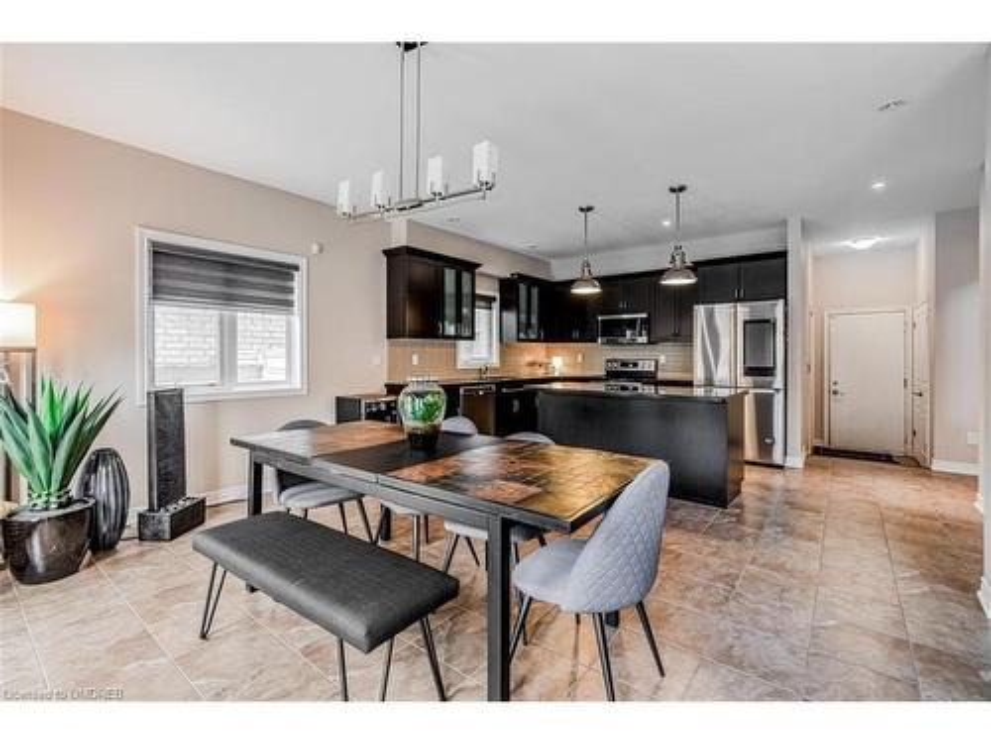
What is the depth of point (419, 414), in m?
2.297
